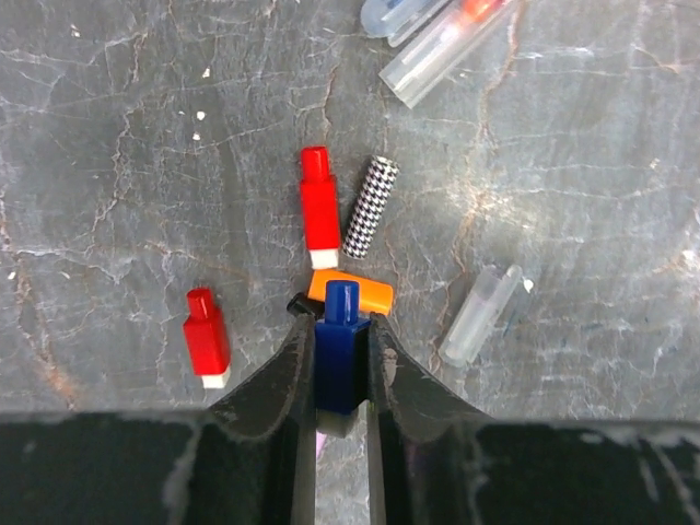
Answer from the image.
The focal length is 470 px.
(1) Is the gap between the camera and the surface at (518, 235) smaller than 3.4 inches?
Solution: Nope.
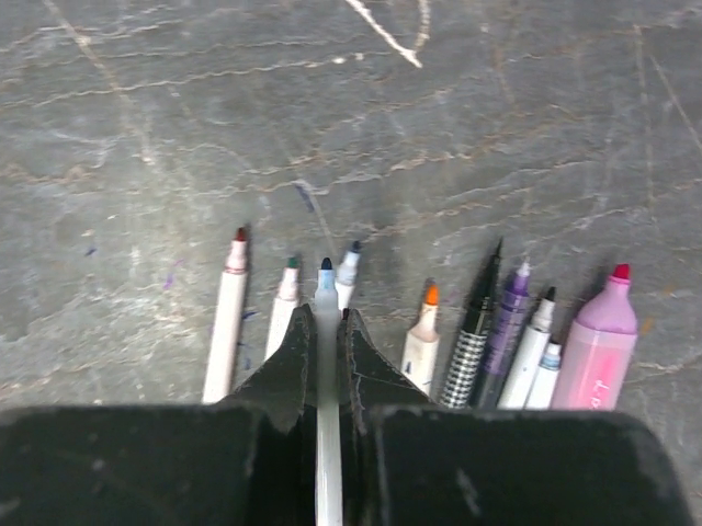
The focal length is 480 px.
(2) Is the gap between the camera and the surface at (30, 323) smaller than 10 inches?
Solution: Yep.
